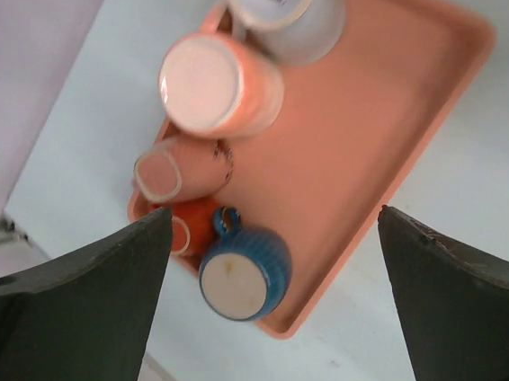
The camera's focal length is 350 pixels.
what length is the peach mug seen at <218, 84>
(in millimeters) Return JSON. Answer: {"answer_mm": 112}
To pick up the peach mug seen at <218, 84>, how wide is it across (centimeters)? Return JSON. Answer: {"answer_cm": 7.8}
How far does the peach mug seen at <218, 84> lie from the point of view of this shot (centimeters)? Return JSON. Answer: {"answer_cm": 26.3}
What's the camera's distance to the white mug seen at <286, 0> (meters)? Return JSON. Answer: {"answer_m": 0.240}
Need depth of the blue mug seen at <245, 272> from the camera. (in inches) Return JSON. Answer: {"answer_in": 11.9}
